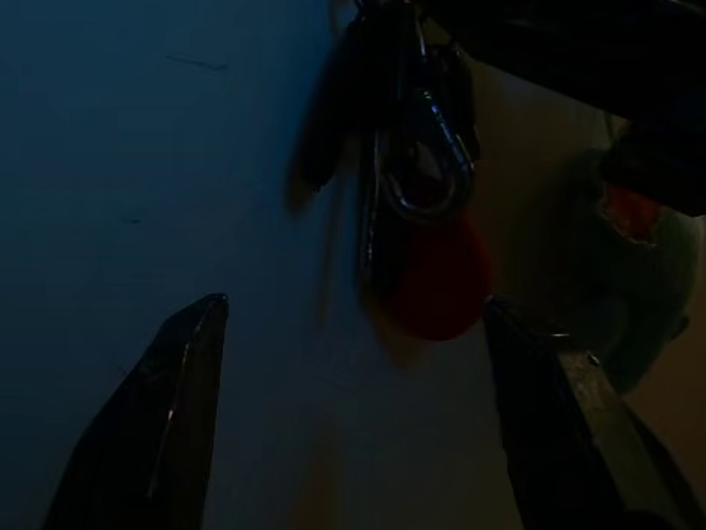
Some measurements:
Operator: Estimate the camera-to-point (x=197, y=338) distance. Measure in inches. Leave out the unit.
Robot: 3.5
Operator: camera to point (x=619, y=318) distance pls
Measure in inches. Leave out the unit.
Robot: 9.6
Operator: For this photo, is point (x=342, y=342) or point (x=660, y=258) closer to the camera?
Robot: point (x=342, y=342)
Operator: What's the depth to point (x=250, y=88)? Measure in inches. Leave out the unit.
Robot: 5.4
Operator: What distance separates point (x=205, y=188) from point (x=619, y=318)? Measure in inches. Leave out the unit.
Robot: 7.1
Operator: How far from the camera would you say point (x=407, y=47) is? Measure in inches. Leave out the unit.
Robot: 5.9
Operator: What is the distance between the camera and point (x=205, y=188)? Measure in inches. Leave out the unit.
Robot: 5.3
